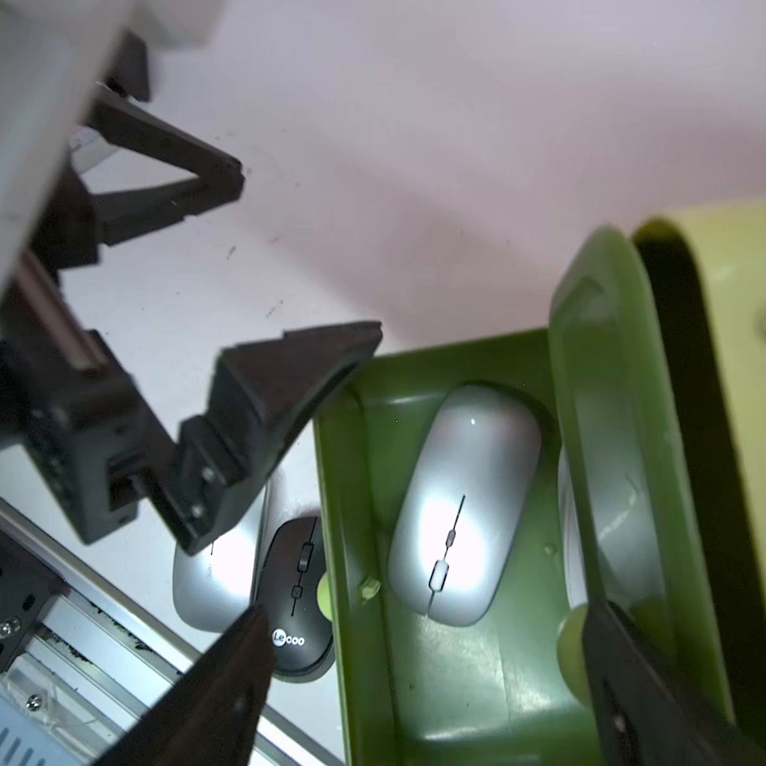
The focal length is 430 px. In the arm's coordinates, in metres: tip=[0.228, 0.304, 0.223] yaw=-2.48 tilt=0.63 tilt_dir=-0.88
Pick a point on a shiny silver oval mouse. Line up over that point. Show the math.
Shiny silver oval mouse: at (463, 505)
Spot straight below the gripper: (444, 535)
Gap right in the picture ≈ 0.009 m
Gap up in the picture ≈ 0.013 m
Picture right, in the arm's axes = (cos(yaw), sin(yaw)) = (cos(-2.48), sin(-2.48)) = (-0.789, -0.614)
Picture up, in the arm's axes = (-sin(yaw), cos(yaw)) = (0.614, -0.789)
Move = gap right × picture right + gap up × picture up = 0.009 × (-0.789, -0.614) + 0.013 × (0.614, -0.789) = (0.001, -0.016) m
Target = tip + move = (0.228, 0.304) + (0.001, -0.016) = (0.229, 0.288) m
Length of the move = √(0.001² + (-0.016)²) = 0.016 m
Lined up already (within 0.02 m)? 0.016 < 0.02, so yes
